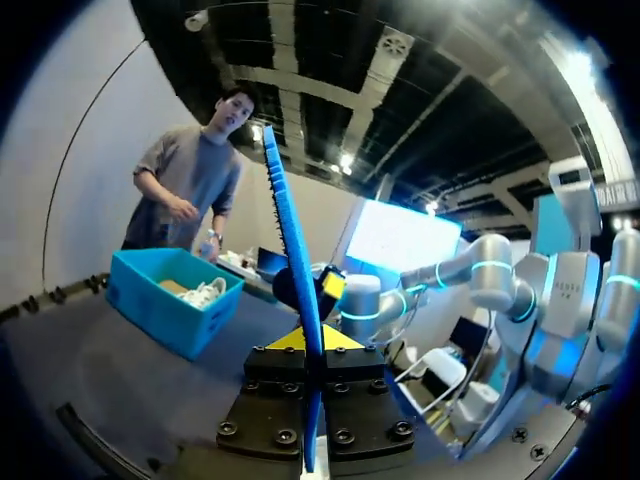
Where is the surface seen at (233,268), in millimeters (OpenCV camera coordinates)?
(-741, 207, 1741)

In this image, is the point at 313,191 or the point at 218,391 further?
the point at 313,191

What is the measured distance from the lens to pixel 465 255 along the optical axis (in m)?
0.46

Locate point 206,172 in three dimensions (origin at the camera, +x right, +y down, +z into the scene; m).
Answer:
(-0.500, -0.324, 0.814)

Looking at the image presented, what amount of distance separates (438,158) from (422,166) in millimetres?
574

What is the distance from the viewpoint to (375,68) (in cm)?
258.0

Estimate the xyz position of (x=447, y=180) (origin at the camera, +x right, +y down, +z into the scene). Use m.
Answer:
(3.297, -1.642, 4.494)

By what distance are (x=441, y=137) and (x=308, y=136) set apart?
3560 millimetres

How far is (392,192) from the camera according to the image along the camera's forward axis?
20.102 feet

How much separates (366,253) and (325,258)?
1.771 feet

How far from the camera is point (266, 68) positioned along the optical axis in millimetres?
3257

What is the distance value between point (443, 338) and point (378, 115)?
14.059 feet

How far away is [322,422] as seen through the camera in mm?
337

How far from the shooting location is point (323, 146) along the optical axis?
18.182ft

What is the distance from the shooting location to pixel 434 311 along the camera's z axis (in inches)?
87.12

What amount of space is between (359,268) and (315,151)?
4719 millimetres

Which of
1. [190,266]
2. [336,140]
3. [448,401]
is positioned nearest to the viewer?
[190,266]

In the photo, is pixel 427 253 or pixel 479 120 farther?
pixel 479 120

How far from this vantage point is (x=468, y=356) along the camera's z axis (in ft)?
5.71

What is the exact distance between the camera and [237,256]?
6.473 feet

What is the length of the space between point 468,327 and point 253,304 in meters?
2.46

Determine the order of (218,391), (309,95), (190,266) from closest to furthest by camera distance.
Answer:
(218,391) < (190,266) < (309,95)

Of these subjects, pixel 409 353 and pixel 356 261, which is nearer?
pixel 409 353
